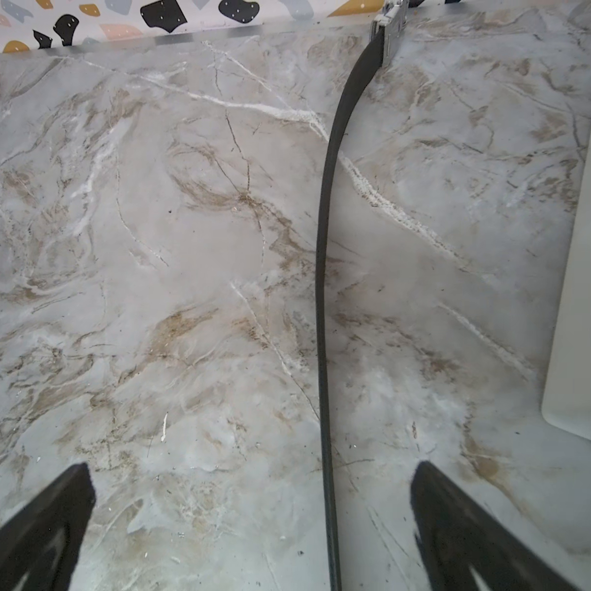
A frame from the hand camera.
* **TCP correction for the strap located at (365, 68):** 0.10 meters to the right and 0.12 meters up
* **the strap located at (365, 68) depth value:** 0.30 meters
